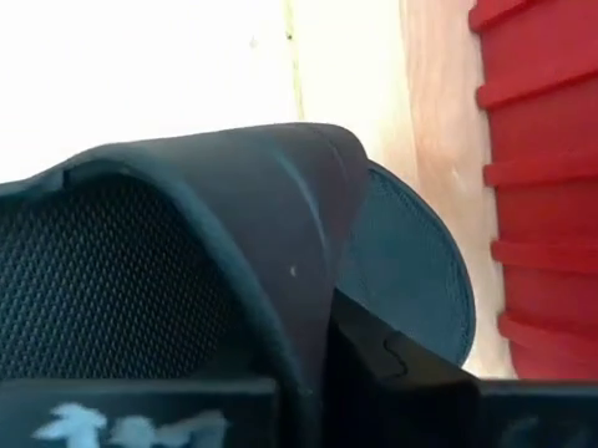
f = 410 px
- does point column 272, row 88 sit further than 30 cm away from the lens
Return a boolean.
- False
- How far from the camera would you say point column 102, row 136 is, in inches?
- About 4.4 in.
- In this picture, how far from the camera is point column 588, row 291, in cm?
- About 14.9 cm.
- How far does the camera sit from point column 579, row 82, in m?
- About 0.142 m.
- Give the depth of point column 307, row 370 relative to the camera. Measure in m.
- About 0.064 m.
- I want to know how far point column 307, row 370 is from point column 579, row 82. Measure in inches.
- About 5.5 in.
